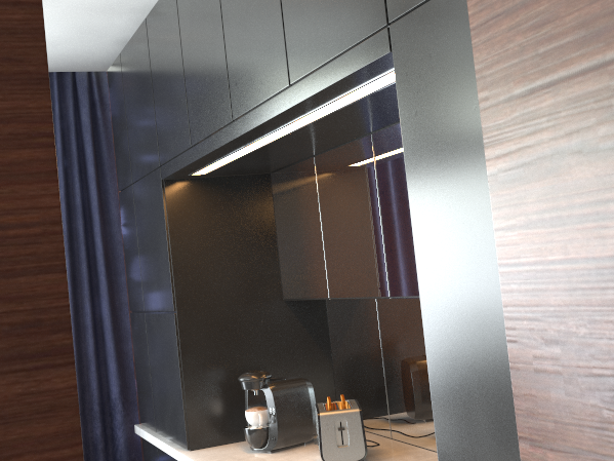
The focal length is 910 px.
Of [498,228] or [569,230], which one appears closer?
[569,230]

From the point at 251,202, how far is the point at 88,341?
4.17 ft

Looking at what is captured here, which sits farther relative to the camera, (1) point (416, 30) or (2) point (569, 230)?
(1) point (416, 30)

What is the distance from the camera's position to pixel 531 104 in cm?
120

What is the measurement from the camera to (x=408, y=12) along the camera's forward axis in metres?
1.77

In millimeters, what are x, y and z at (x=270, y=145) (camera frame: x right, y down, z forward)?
(-124, -285, 3031)

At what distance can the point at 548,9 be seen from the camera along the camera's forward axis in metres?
1.15

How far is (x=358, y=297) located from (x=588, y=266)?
82.1 inches

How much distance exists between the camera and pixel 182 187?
3.76 metres

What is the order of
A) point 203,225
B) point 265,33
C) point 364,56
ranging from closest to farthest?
1. point 364,56
2. point 265,33
3. point 203,225

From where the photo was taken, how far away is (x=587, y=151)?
1.10 m

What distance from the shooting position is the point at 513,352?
1286mm

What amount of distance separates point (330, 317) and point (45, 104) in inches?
130

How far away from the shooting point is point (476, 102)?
5.14 ft

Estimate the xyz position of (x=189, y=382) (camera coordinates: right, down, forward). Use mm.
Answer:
(-480, 618, 3705)

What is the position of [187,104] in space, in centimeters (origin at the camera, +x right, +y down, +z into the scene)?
(-43, -46, 328)

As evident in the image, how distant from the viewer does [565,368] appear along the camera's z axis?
1180 mm

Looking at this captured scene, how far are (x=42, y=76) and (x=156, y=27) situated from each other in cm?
304

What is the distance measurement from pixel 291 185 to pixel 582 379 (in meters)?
2.60

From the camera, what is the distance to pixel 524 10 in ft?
3.92

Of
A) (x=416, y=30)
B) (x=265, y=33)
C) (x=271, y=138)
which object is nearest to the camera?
(x=416, y=30)

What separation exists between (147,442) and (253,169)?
1.56 metres

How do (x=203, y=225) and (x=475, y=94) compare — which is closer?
(x=475, y=94)
